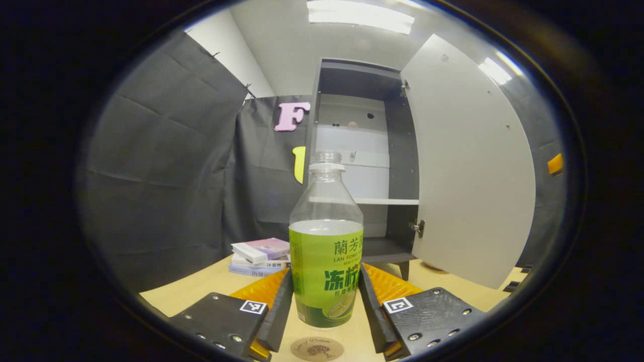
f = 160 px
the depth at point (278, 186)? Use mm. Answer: ~1022mm
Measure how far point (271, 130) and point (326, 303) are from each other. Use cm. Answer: ~128.1cm
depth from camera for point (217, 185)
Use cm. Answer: ~92.5cm
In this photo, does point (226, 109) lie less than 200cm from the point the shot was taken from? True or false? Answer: true
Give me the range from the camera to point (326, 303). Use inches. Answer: ~3.6in
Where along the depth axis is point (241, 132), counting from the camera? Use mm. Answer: ~1098mm
